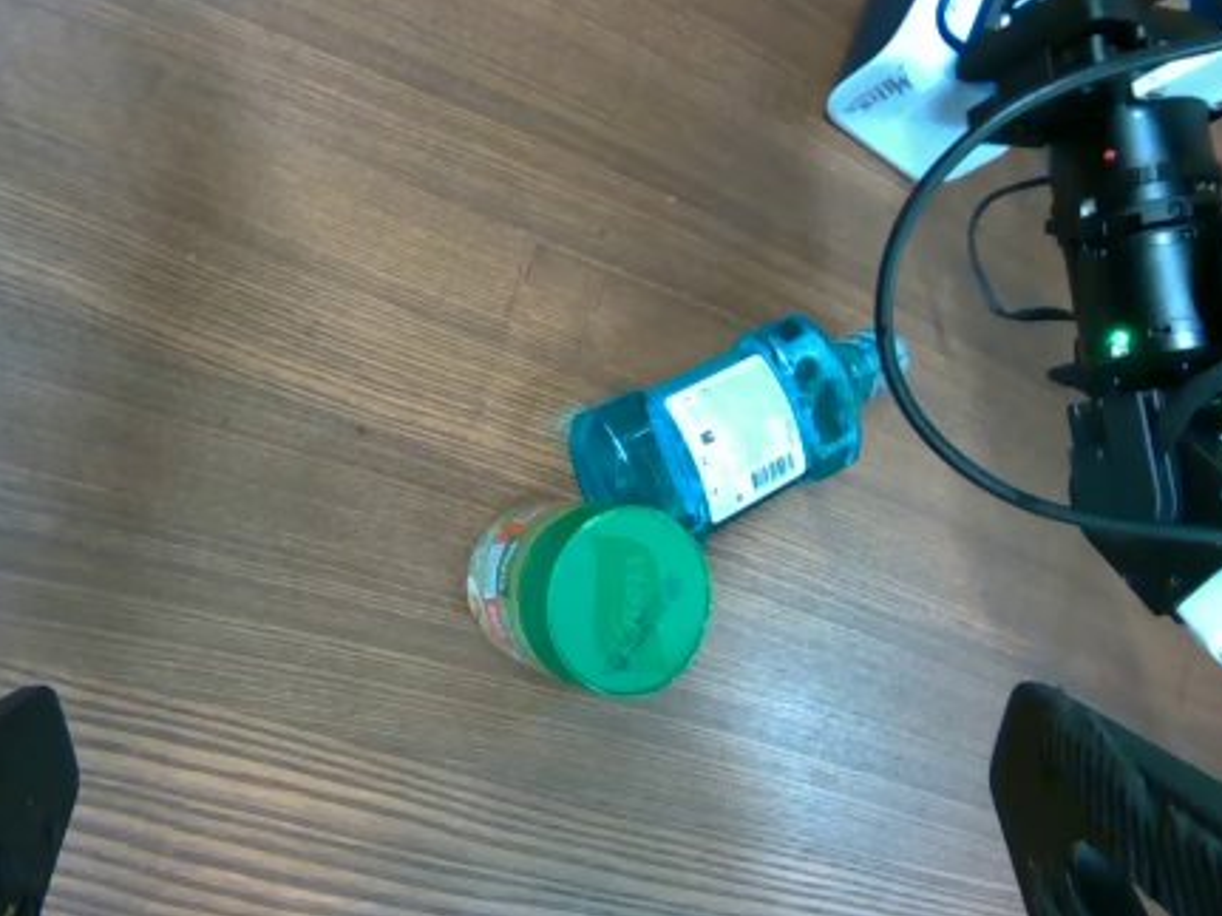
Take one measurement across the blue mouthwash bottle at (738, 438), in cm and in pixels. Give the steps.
True size ≈ 6.5 cm
Edge pixels: (705, 367), (766, 498)
Size in the image = √((766 - 705)² + (498 - 367)²) = 145 px
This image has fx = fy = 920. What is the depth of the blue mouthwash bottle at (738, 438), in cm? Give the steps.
Depth = focal length × true size / size in the image = 920 × 6.5 / 145 = 41.2 cm
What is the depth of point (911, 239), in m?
0.495
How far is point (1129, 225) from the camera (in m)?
0.341
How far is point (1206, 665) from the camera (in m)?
0.559
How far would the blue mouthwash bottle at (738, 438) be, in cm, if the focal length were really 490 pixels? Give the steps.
Depth = focal length × true size / size in the image = 490 × 6.5 / 145 = 22.0 cm
